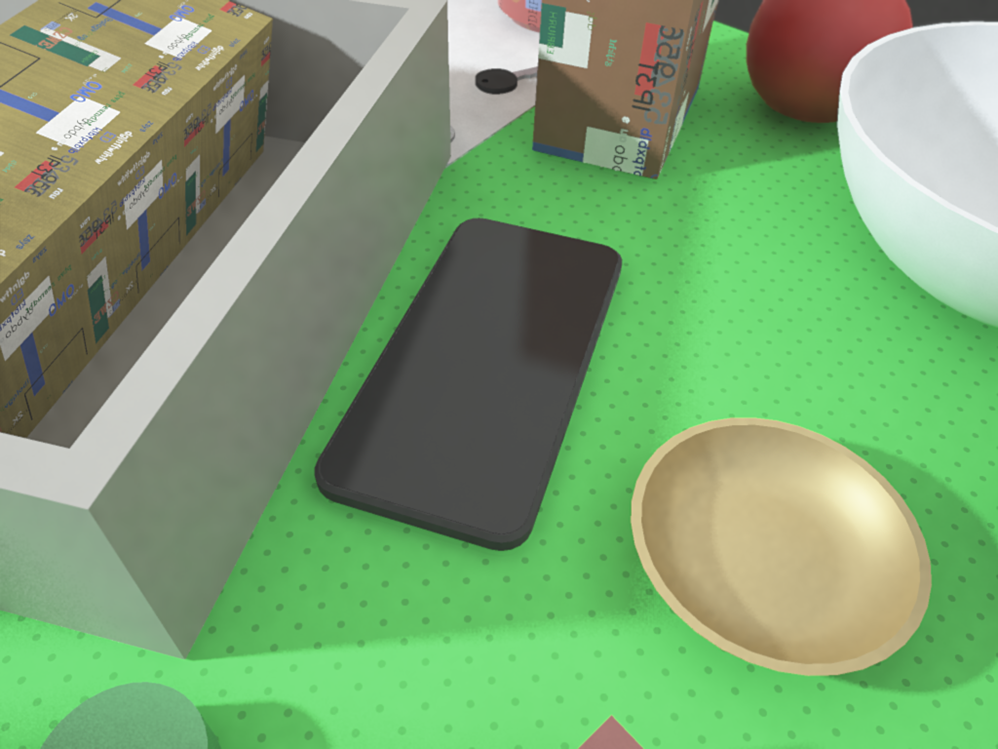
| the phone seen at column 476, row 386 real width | 7cm |
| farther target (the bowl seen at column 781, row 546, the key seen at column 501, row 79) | the key |
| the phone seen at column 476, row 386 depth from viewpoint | 28cm |
